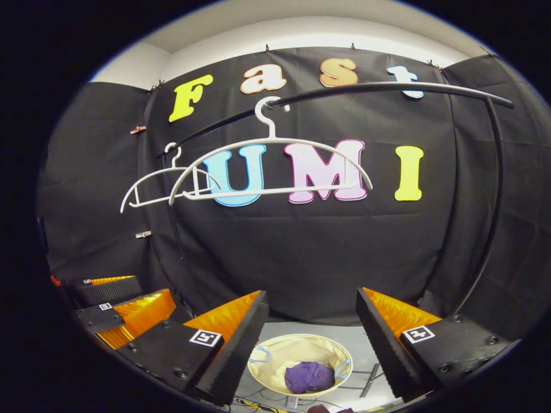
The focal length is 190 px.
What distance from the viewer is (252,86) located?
29.41 inches

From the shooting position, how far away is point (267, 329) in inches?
39.87

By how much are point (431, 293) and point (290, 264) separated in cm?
95.0

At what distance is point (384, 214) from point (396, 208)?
0.07 metres

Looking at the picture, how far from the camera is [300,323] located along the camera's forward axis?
1.03 metres

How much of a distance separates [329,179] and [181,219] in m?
0.77

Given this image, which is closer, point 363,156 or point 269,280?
point 363,156

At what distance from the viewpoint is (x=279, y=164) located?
2.591 ft

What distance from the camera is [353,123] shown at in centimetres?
69.9

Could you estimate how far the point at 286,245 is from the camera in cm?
82.3

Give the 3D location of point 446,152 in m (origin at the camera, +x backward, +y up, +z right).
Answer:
(-0.601, 0.343, 0.877)

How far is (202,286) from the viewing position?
0.94 metres

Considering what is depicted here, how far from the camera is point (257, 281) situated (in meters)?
0.90

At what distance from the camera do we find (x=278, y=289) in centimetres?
89.6

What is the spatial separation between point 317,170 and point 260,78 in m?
0.65

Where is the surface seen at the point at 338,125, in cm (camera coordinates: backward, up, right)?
(-71.7, 42.2, 26.7)

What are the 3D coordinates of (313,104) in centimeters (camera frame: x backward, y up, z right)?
(-72.4, 54.6, 15.2)

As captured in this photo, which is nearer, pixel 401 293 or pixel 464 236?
pixel 464 236

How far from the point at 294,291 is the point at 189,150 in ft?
3.30

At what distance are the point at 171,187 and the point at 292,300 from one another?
96.0 cm
